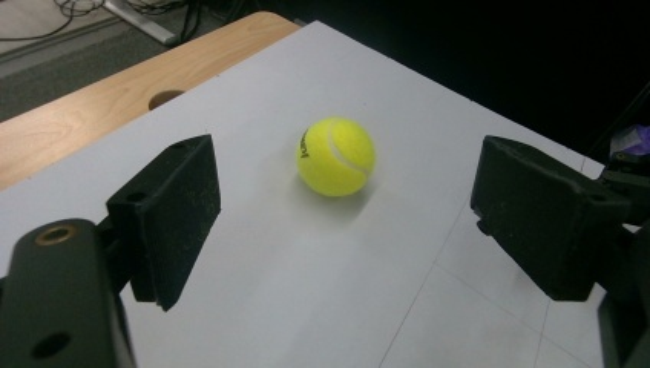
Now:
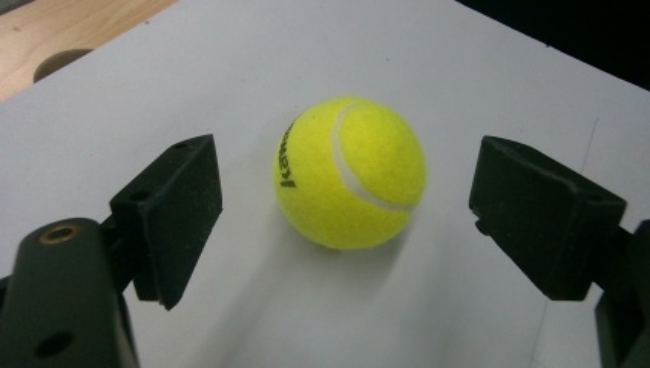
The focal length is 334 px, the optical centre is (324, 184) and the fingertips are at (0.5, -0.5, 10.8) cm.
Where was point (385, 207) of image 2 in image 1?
[351, 166]
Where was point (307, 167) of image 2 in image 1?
[315, 146]
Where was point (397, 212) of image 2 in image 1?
[358, 171]
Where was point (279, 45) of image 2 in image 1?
[297, 92]
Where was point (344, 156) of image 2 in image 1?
[332, 140]
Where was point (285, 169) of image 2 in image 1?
[304, 148]
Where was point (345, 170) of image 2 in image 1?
[332, 147]
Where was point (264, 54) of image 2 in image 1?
[288, 97]
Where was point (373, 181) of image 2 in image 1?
[345, 152]
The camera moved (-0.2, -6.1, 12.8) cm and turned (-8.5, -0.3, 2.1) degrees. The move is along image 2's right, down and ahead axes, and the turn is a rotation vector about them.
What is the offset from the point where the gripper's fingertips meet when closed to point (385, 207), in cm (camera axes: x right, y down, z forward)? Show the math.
Match in image 1: (351, 166)
Lens distortion: small
Without the rotation = (351, 166) rotated by (8.5, 0.3, -2.1) degrees = (352, 114)
Shift in y = 114 - 207 = -93 px
Pixels from centre = 114 - 184 = -70 px
Depth = (focal length × move down - pixels from centre × move ahead) / shift = (334 × (-6.1) - (-70) × 12.8) / (-93) = (-2037.4 - (-896)) / (-93) = -1141.4 / (-93) = 12.3 cm
Right of the camera = (x - centre x) × depth / focal length = (385 - 324) × 12.3 / 334 = 2.2 cm
Down from the camera = (y - centre y) × depth / focal length = (207 - 184) × 12.3 / 334 = 0.8 cm
Offset = (right, down, depth) - fingertips = (2.2, 0.8, 12.3) - (0.5, -0.5, 10.8) = (1.7, 1.3, 1.5) cm
If I closed now, would that point be between the fingertips? maybe
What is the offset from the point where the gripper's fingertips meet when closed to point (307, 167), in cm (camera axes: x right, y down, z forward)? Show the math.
Match in image 1: (315, 146)
Lens distortion: small
Without the rotation = (315, 146) rotated by (8.5, 0.3, -2.1) degrees = (314, 95)
Shift in y = 95 - 167 = -72 px
Pixels from centre = 95 - 184 = -89 px
Depth = (focal length × move down - pixels from centre × move ahead) / shift = (334 × (-6.1) - (-89) × 12.8) / (-72) = (-2037.4 - (-1139.2)) / (-72) = -898.2 / (-72) = 12.5 cm
Right of the camera = (x - centre x) × depth / focal length = (307 - 324) × 12.5 / 334 = -0.6 cm
Down from the camera = (y - centre y) × depth / focal length = (167 - 184) × 12.5 / 334 = -0.6 cm
Offset = (right, down, depth) - fingertips = (-0.6, -0.6, 12.5) - (0.5, -0.5, 10.8) = (-1.1, -0.1, 1.7) cm
If I closed now, would that point be between the fingertips? no
